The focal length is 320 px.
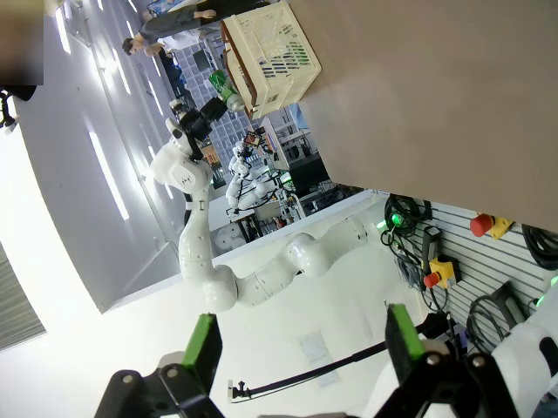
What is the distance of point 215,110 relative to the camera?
2.873ft

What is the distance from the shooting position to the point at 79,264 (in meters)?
2.032

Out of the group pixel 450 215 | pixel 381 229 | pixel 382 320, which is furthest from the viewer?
pixel 382 320

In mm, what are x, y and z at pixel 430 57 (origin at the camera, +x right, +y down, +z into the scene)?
(228, -240, 395)

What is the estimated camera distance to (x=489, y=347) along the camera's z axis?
72.4 cm

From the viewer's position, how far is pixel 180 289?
206.0 cm

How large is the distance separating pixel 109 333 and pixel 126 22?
18.991 ft

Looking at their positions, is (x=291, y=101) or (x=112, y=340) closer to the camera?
(x=291, y=101)

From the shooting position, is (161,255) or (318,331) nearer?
(318,331)

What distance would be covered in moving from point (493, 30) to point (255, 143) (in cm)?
370.5

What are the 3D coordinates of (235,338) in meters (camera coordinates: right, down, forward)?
(-0.313, 0.879, 2.160)

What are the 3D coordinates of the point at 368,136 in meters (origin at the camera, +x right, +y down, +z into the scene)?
(0.221, -0.201, 0.743)

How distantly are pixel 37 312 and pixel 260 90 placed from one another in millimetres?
2492

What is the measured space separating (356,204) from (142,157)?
348.1 centimetres

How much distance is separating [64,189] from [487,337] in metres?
2.817

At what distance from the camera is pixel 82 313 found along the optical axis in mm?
1997

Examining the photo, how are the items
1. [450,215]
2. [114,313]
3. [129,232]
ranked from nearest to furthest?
[450,215], [114,313], [129,232]

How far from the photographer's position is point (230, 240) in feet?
19.580

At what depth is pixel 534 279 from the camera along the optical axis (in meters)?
0.477

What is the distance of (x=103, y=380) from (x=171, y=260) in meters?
2.021

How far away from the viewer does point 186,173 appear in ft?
2.976

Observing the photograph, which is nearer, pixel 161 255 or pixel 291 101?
pixel 291 101

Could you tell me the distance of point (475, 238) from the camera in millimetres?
658
